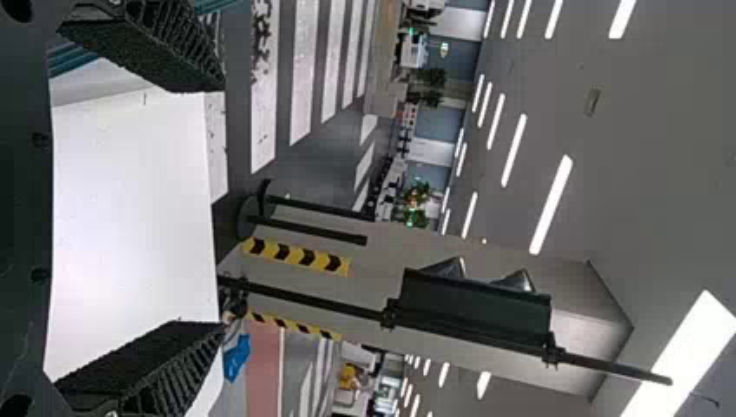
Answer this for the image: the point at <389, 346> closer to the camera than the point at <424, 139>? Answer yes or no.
yes

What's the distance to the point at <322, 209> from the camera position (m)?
roughly 2.98 m

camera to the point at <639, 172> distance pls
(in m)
roughly 2.68 m

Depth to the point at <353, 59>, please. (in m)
roughly 5.05 m

